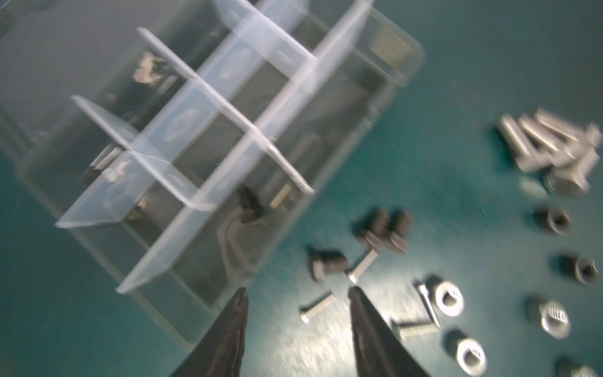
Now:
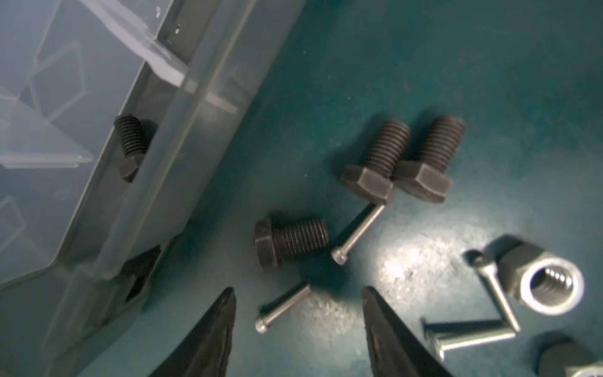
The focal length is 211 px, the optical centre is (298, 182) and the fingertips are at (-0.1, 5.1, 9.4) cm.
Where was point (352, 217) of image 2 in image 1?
[359, 256]
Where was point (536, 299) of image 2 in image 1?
[445, 307]
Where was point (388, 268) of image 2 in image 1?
[375, 287]
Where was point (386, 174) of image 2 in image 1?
[378, 236]
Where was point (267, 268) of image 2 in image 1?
[316, 281]
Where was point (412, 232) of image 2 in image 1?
[388, 268]
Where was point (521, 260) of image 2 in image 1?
[437, 286]
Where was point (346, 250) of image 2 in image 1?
[356, 275]
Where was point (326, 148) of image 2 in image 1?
[347, 218]
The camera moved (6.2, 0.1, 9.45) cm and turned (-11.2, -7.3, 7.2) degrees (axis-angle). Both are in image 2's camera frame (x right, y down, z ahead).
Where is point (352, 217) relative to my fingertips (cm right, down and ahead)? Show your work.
Match in image 1: (359, 256)
Lens distortion: small
Corrected for the turn = (359, 256) rotated by (11.2, 7.3, -7.2) degrees = (392, 205)
Disparity in x = 392 - 352 = 40 px
Pixels from centre = 392 - 298 = 94 px
Depth = (focal length * move right - pixels from centre * move ahead) / disparity = (211 * 6.2 - 94 * 9.45) / 40 = (1308.2 - 888.3) / 40 = 419.9 / 40 = 10.5 cm
Right of the camera: about 2.7 cm
Down from the camera: about 1.6 cm
From the fingertips = (right, down, depth) - fingertips = (2.7, 1.6, 10.5) - (-0.1, 5.1, 9.4) = (2.8, -3.5, 1.1) cm
Between the fingers? no
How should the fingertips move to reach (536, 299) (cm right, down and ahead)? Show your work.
Match in image 1: (445, 307)
Lens distortion: small, but non-square pixels can throw off triangulation
Estimated depth: about 9.0 cm
Right of the camera: about 10.1 cm
Down from the camera: about 4.7 cm
From the fingertips = (right, down, depth) - fingertips = (10.1, 4.7, 9.0) - (-0.1, 5.1, 9.4) = (10.2, -0.4, -0.4) cm
Between the fingers? no
